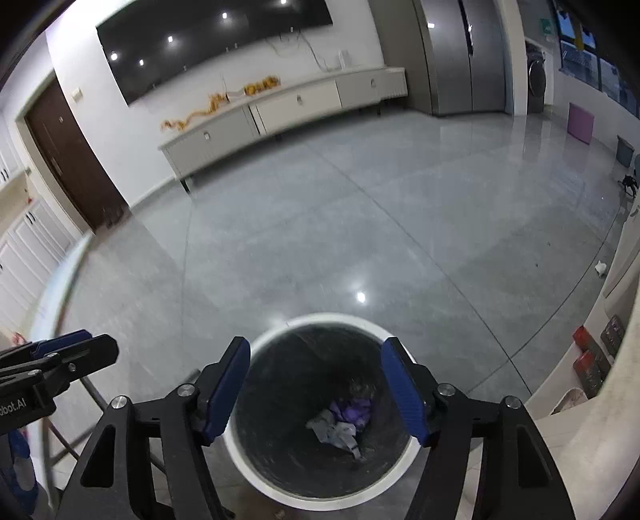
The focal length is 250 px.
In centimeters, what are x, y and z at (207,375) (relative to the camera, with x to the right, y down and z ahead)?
(-4.2, 3.7, 8.3)

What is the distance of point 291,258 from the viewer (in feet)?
2.61

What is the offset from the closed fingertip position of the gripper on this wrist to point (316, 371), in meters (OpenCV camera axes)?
(-0.001, 0.119, 0.264)

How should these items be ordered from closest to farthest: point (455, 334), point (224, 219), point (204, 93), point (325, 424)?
point (325, 424) < point (455, 334) < point (224, 219) < point (204, 93)

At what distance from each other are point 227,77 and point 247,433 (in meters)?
1.94

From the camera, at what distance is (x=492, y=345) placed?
1.502 feet

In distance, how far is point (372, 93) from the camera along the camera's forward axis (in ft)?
4.52

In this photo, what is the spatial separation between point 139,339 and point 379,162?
130.9 cm

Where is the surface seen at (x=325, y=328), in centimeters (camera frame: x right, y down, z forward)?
(1.2, 6.6, 32.4)

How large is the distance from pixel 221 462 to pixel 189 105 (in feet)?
6.53

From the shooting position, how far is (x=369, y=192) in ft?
3.04

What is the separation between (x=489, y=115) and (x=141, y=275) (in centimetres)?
274.6

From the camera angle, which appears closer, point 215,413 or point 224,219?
point 215,413

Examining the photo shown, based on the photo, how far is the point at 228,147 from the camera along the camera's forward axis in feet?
4.55

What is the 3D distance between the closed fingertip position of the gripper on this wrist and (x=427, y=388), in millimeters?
66

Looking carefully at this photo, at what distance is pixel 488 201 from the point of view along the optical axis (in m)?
0.74

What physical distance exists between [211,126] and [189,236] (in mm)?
782

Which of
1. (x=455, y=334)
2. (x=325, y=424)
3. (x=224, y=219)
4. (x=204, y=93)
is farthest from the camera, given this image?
(x=204, y=93)

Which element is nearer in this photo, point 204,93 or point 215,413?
point 215,413

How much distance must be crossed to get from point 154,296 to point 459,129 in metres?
1.98

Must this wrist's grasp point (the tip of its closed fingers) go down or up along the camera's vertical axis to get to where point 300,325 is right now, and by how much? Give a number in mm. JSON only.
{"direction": "down", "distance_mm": 26}

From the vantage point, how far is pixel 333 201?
942 millimetres

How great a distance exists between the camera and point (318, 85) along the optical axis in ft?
4.12

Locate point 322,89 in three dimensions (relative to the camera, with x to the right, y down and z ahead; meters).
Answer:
(0.041, -1.271, 1.288)

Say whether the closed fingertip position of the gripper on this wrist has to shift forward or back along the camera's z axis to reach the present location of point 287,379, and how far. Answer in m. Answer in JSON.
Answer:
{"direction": "forward", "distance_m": 0.241}

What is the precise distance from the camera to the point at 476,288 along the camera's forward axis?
0.56 metres

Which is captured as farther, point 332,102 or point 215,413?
point 332,102
